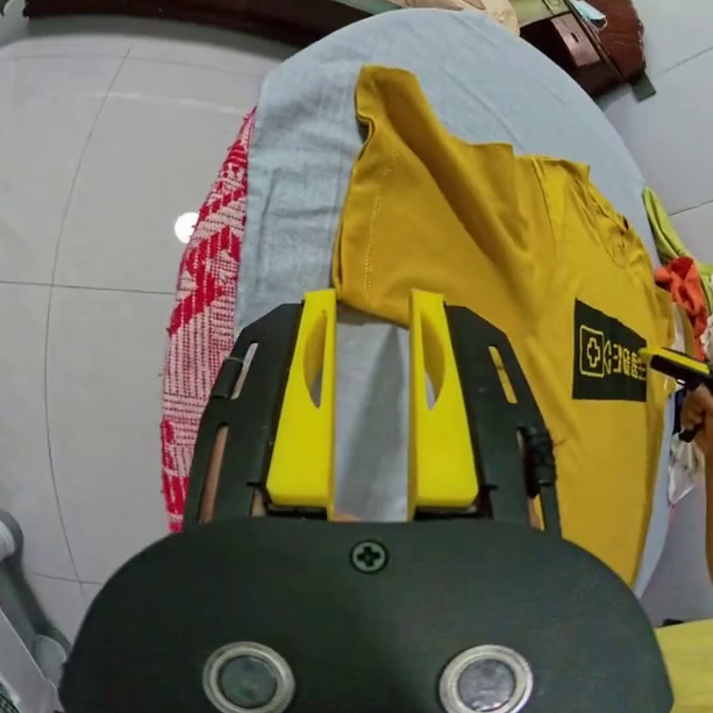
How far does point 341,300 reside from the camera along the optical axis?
178mm

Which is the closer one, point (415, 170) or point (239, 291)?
point (239, 291)

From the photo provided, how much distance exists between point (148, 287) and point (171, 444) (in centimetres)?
84.4

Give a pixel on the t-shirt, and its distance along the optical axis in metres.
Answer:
(469, 244), 0.230 metres

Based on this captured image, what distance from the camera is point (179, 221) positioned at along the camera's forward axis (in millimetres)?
831

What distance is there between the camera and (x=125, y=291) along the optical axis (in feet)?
2.508

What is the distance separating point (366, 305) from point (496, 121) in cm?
27.2

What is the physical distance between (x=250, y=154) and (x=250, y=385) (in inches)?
5.67

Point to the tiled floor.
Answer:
(38, 176)

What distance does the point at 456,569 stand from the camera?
0.163ft

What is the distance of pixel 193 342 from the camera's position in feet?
0.484

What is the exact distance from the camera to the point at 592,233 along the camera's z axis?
34.5 centimetres

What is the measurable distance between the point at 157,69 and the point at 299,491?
4.637ft

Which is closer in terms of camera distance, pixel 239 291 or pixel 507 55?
pixel 239 291

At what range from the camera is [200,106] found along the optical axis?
0.833 m

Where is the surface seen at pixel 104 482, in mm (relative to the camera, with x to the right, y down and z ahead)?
(-685, 371, 726)

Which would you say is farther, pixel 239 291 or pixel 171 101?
pixel 171 101

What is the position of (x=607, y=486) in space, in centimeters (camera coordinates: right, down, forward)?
(32.8, 18.9, 34.8)

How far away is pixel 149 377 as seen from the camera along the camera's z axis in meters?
0.801

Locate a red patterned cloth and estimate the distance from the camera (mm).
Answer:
(207, 291), 150 mm
